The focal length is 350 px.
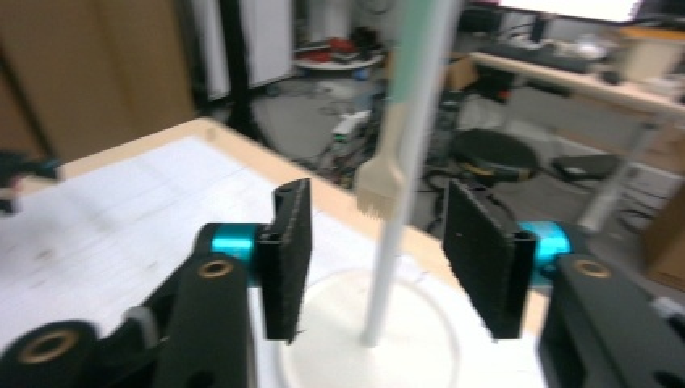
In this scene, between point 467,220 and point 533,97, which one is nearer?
point 467,220

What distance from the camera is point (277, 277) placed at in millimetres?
74

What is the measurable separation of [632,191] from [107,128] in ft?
9.193

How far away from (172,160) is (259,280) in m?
0.710

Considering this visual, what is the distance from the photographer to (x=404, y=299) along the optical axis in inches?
17.25

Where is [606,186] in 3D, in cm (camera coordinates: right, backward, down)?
(126.0, -165.9, -3.1)

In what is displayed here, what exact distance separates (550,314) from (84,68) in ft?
6.999

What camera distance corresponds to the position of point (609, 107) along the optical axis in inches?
63.04

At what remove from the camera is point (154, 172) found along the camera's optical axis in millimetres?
668

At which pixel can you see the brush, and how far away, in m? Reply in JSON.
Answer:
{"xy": [380, 185], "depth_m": 0.239}

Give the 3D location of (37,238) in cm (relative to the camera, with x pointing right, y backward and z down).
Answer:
(-45.1, -51.6, 6.7)

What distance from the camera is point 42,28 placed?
1.504 metres

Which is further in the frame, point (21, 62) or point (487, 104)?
point (487, 104)

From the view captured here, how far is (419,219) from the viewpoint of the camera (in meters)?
1.607

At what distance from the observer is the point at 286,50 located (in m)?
2.710

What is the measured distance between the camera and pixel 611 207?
172.2 centimetres

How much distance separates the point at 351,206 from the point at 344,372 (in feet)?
0.962

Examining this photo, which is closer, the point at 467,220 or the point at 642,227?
the point at 467,220
